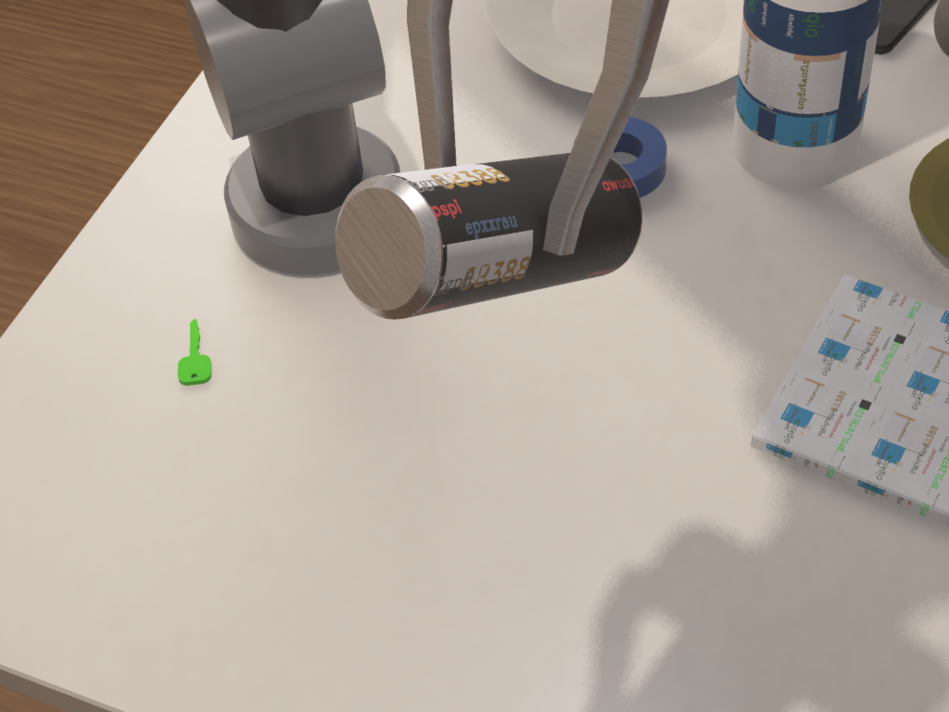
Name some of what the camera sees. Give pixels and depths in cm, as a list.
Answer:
- key (195, 362): 107.4 cm

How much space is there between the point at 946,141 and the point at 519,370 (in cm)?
34.7

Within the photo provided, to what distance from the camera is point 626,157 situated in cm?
117.3

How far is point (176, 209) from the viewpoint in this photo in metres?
1.168

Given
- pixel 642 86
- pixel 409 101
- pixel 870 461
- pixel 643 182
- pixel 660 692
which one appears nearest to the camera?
pixel 642 86

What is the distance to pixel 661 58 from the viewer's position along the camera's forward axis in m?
1.231

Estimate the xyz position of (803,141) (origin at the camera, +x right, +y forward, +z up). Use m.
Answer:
(0.221, 1.107, 0.144)

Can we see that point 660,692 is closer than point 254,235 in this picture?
Yes

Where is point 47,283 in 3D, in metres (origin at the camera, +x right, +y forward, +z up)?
(-0.292, 1.131, 0.050)

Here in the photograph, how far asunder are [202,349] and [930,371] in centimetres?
46.5

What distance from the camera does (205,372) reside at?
1068 millimetres

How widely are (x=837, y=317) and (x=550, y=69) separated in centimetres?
30.0

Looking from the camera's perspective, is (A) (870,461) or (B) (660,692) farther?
(A) (870,461)

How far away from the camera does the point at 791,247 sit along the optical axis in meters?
1.109

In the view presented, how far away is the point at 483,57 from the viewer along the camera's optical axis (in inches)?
49.24

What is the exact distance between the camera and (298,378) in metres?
1.065

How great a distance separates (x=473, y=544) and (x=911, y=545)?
255 mm

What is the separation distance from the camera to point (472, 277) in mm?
606
